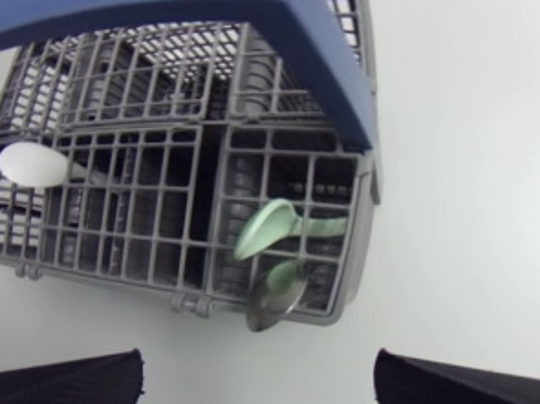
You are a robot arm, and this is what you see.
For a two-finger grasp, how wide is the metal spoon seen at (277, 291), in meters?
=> 0.016 m.
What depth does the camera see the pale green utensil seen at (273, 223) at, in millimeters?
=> 141 mm.
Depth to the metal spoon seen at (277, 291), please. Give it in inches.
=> 5.6 in.
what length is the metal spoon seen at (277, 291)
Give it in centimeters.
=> 2.8 cm.
